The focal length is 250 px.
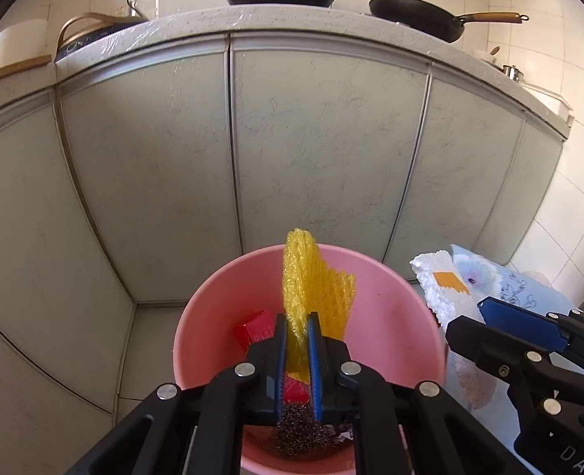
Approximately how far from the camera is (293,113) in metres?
0.426

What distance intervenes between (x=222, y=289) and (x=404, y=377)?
0.195 m

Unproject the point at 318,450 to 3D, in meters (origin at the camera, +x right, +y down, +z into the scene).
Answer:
(0.026, 0.224, 0.197)

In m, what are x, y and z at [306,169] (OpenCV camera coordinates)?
(0.030, -0.139, 0.502)

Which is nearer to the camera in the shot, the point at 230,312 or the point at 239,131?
the point at 230,312

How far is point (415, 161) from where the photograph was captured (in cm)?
51.5

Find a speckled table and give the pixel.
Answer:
(300,21)

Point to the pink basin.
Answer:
[398,307]

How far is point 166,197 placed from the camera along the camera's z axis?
48.9 cm

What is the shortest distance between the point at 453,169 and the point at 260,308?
1.888 ft

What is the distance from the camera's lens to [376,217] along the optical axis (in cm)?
60.3

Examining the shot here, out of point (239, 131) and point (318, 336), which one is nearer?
point (318, 336)

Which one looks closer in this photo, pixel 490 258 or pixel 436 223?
pixel 436 223

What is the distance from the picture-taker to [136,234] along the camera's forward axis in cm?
52.7

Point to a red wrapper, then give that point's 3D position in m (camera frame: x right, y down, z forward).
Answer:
(255, 328), at (-0.039, 0.096, 0.254)

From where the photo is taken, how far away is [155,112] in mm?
377

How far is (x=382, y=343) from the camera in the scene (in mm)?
251

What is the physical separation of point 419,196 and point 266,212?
0.380m

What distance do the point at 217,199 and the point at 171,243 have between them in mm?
168

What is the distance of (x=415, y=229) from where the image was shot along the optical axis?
64.5 cm
